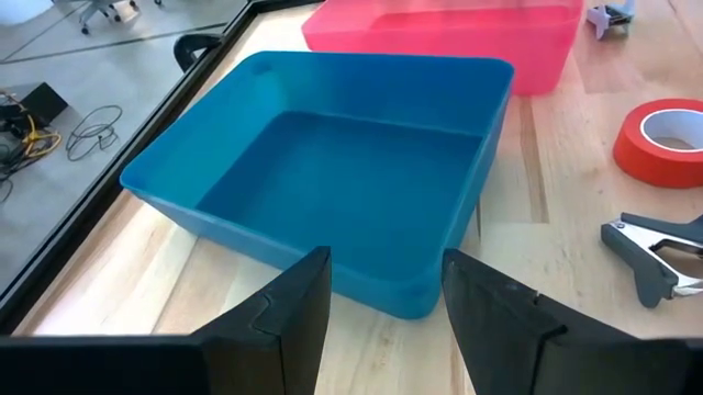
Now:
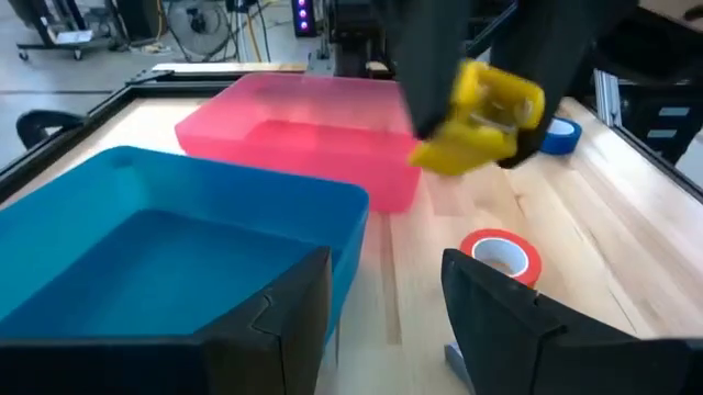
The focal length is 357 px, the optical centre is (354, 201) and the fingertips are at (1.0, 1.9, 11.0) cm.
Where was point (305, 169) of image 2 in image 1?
[439, 52]
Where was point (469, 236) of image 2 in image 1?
[635, 111]
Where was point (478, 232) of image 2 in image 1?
[648, 104]
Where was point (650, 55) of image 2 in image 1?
out of view
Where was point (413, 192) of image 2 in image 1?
[561, 68]
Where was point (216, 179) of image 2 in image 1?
[349, 72]
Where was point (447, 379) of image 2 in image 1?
[604, 257]
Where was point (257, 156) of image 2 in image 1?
[385, 46]
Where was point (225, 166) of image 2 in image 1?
[358, 56]
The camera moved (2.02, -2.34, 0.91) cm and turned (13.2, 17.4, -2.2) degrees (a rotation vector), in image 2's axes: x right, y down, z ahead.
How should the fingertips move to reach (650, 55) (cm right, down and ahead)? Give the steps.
In image 1: out of view, so can't triangulate
Estimated depth ≈ 14.1 cm
Right of the camera ≈ 11.9 cm
Down from the camera ≈ -5.8 cm
From the fingertips = (right, down, depth) - fingertips = (11.9, -5.8, 14.1) - (1.0, 1.9, 11.0) = (10.9, -7.7, 3.1) cm
Between the fingers? no
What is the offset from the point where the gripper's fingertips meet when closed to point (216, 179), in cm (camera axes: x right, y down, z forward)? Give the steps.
In image 1: (349, 72)
Lens distortion: small
Corrected for the turn = (349, 72) rotated by (-13.2, -17.4, 2.2) degrees = (243, 154)
Parallax in x = 243 - 216 = 27 px
Pixels from centre = 243 - 354 = -111 px
Depth = (focal length × move right - pixels from centre × move ahead) / parallax = (357 × 2.02 - (-111) × 0.91) / 27 = (721.14 - (-101.01)) / 27 = 822.15 / 27 = 30.4 cm
Right of the camera = (x - centre x) × depth / focal length = (216 - 354) × 30.4 / 357 = -11.8 cm
Down from the camera = (y - centre y) × depth / focal length = (179 - 201) × 30.4 / 357 = -1.9 cm
From the fingertips = (right, down, depth) - fingertips = (-11.8, -1.9, 30.4) - (1.0, 1.9, 11.0) = (-12.8, -3.8, 19.4) cm
Between the fingers? no
